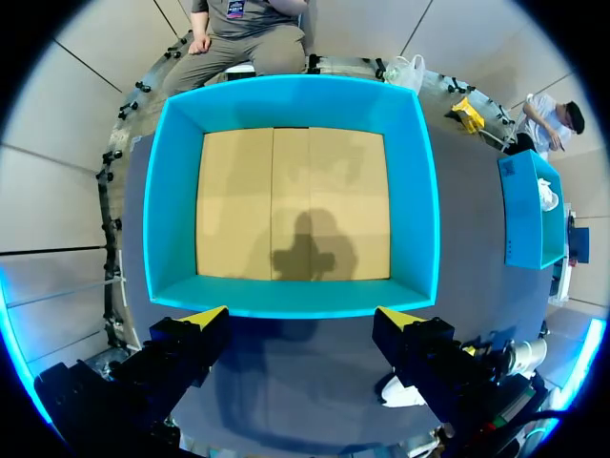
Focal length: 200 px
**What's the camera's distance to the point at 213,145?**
13 in

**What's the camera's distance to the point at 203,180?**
13 in

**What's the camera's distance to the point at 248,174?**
13 in

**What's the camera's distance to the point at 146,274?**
8 in

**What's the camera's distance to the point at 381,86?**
8 in

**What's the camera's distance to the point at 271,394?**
14 in

